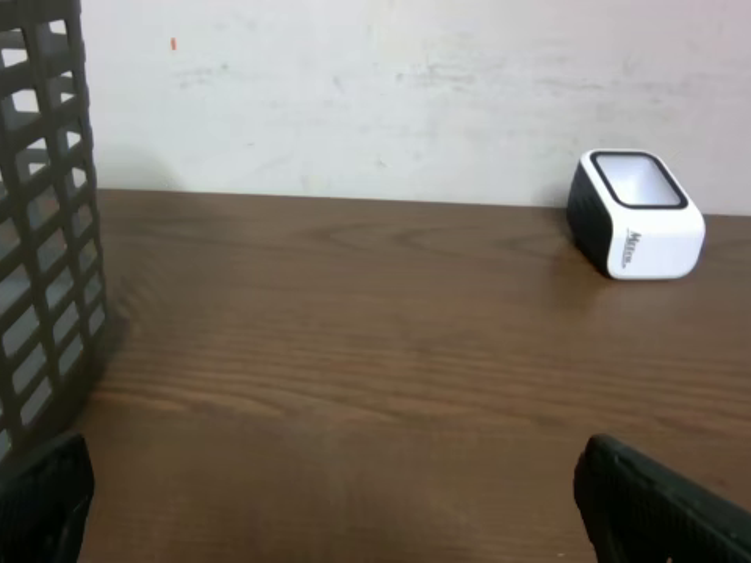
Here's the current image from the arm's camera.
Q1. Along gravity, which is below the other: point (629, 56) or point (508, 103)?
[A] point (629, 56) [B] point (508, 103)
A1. B

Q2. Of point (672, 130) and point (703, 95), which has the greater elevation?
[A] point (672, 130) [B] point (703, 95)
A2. B

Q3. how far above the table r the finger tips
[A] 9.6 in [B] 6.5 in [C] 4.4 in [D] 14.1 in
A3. B

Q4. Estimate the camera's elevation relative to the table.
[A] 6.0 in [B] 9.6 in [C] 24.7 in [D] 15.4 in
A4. B

